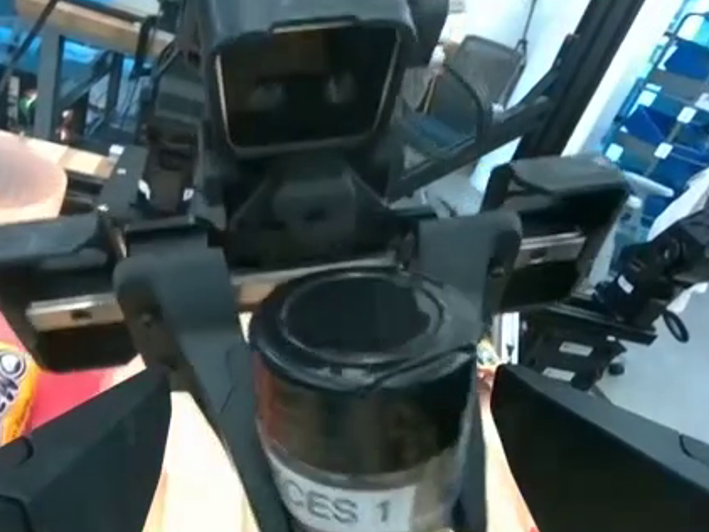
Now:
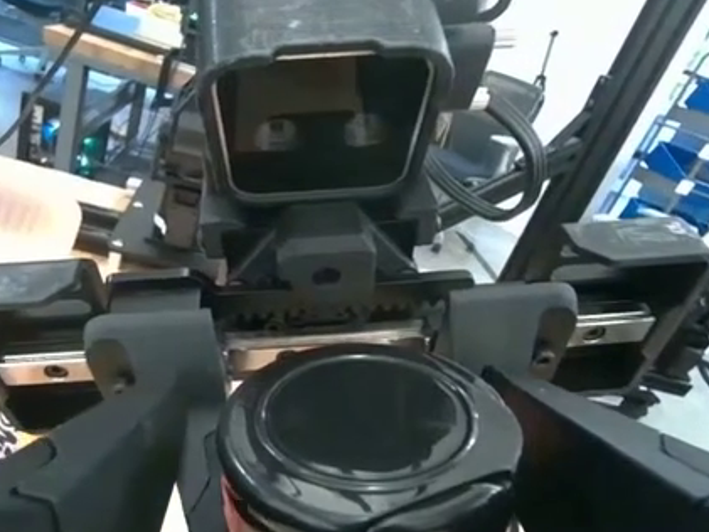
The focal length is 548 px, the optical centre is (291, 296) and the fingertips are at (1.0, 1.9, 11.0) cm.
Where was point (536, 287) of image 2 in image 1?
[487, 215]
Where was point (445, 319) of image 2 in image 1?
[415, 247]
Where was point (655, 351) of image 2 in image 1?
[586, 267]
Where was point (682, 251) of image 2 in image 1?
[604, 180]
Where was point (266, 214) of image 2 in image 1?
[260, 165]
